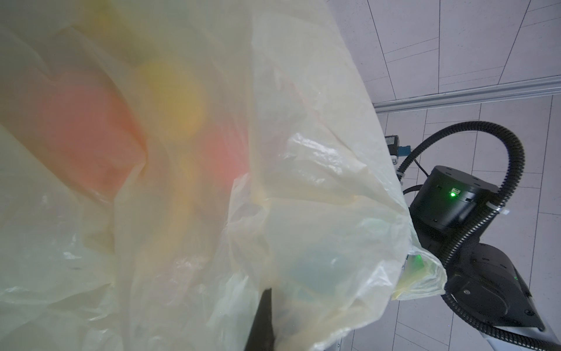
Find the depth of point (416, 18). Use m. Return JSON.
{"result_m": 0.461}

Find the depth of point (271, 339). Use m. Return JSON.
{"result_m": 0.066}

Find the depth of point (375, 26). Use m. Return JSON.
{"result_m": 0.493}

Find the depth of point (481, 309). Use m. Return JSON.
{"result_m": 0.223}

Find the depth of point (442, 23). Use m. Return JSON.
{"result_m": 0.461}

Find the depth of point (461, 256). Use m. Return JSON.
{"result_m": 0.224}

